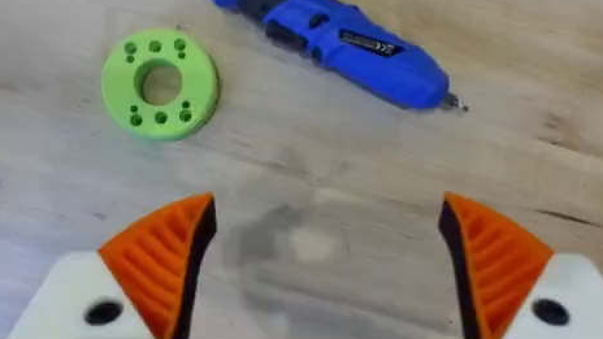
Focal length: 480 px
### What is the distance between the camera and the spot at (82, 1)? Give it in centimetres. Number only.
40.9

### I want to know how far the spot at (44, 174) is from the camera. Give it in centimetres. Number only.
40.4

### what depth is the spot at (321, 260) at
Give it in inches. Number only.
16.5

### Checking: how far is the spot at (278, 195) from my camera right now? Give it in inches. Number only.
16.5

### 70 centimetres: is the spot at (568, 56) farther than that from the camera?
No.

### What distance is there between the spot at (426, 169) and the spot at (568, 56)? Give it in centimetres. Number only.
17.4

